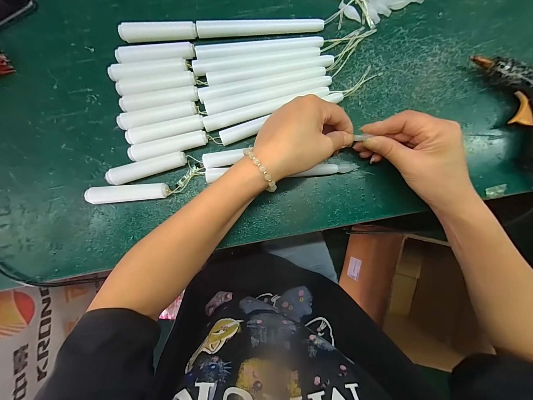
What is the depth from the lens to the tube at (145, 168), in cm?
26.4
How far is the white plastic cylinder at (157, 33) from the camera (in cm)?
26.8
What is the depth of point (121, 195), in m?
0.26
